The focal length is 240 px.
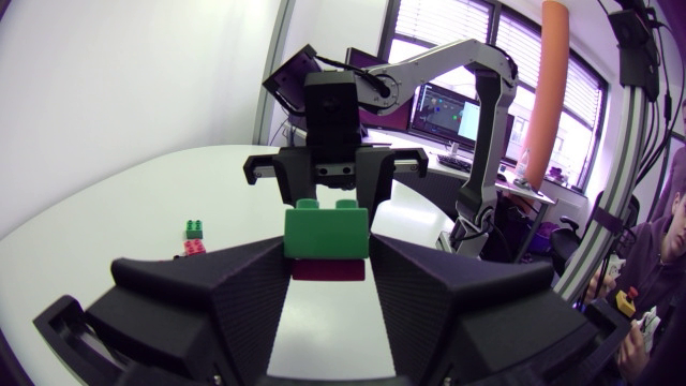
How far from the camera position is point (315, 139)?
0.208 m

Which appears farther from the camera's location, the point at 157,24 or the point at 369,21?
the point at 369,21

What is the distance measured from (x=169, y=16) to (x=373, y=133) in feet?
4.955

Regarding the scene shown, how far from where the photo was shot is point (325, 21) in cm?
183.2

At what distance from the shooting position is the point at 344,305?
32.7 centimetres

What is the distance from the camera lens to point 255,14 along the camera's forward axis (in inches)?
38.40

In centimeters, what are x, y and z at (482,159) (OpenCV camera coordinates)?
(29.6, -3.0, 41.1)

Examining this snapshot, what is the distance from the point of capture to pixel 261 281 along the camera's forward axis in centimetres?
6.1

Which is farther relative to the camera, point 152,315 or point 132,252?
point 132,252

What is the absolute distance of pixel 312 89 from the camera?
7.38 inches

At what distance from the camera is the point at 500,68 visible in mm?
341

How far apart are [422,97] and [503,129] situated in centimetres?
133.6

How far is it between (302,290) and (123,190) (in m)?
0.500

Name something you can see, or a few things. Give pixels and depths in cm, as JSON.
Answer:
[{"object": "green brick", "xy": [327, 229], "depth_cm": 8.9}, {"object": "red brick", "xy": [327, 271], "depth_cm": 9.7}]

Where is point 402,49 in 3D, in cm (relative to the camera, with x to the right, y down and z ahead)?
(65.6, -115.5, 198.1)

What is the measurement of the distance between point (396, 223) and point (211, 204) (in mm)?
452

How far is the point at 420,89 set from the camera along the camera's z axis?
157.9 centimetres

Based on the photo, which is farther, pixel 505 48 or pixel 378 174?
pixel 505 48
